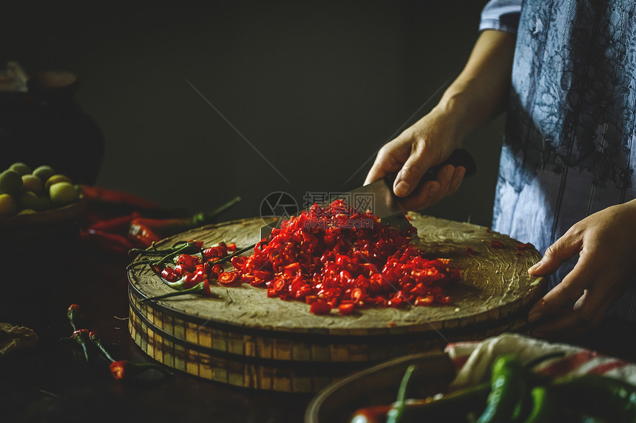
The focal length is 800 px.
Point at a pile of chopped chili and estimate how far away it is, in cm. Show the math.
Location: (324, 264)
Endpoints: (151, 264), (457, 271)
Span in pixels = sqrt((457 - 151)^2 + (271 - 264)^2) = 306 px
True span: about 30.2 cm
Depth = focal length * true span / span in pixels = 800 * 30.2 / 306 = 79.0 cm
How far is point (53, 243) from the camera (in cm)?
94.4
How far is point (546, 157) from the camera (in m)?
0.93
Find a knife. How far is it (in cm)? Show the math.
Location: (386, 196)
Endpoints: (262, 239), (475, 163)
Span in pixels = sqrt((475 - 262)^2 + (239 - 163)^2) = 226 px
True span: about 25.3 cm
Depth = focal length * true span / span in pixels = 800 * 25.3 / 226 = 89.6 cm
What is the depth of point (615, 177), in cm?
87.6
